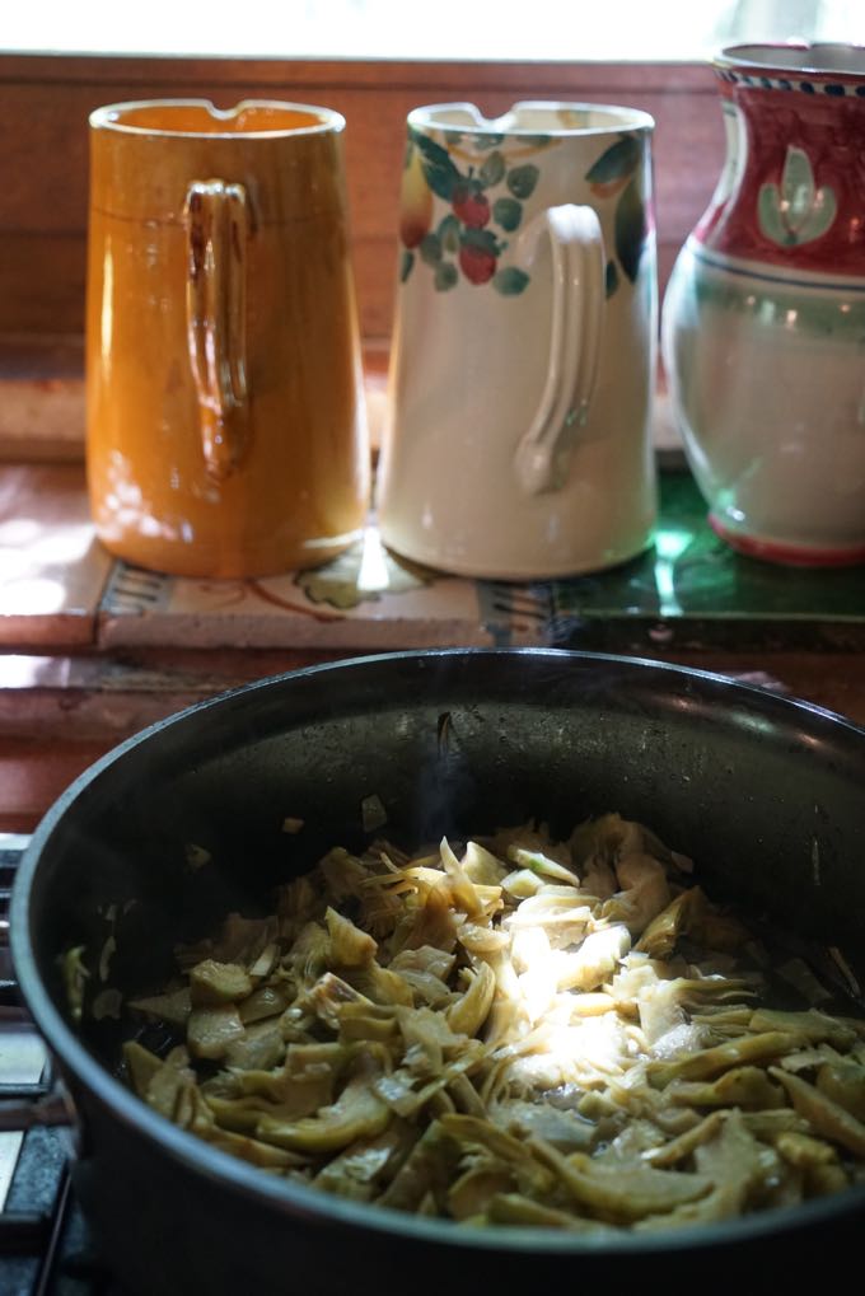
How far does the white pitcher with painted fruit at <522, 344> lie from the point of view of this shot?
35.0 inches
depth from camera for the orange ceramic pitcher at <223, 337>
34.0 inches
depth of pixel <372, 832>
30.7 inches
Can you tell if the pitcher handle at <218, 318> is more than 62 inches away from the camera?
nope
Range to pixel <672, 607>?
36.3 inches
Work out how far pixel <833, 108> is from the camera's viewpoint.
33.6 inches
